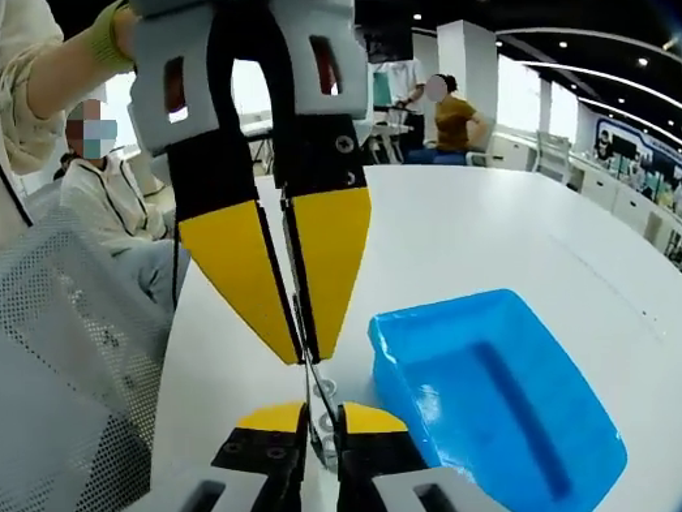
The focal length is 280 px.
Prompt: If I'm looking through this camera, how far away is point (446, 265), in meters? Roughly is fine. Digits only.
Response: 0.31

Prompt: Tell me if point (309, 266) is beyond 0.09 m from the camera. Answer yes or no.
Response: no

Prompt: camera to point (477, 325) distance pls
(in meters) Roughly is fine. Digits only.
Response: 0.19

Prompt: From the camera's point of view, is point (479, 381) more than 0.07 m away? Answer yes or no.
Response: yes

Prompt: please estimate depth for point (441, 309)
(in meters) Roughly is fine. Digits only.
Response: 0.17

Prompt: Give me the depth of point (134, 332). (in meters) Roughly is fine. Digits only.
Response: 0.19

